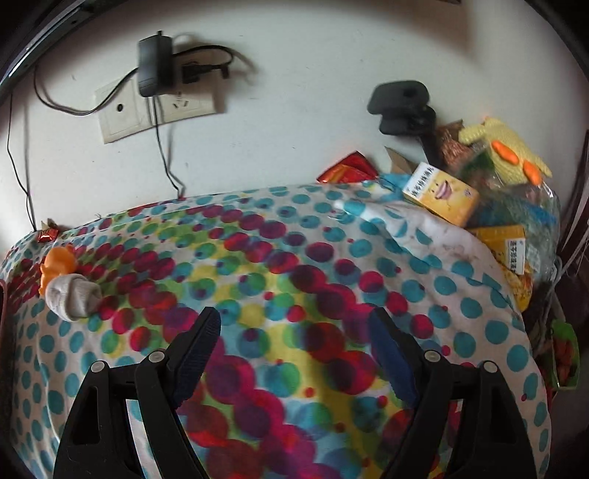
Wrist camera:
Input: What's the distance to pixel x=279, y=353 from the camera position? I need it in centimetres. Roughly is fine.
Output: roughly 15 cm
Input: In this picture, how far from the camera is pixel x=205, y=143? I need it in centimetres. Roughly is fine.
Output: roughly 26 cm
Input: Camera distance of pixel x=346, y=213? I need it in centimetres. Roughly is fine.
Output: roughly 27 cm
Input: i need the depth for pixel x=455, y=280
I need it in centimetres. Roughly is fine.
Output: roughly 18 cm
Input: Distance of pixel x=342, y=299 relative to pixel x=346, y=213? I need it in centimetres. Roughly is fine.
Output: roughly 12 cm
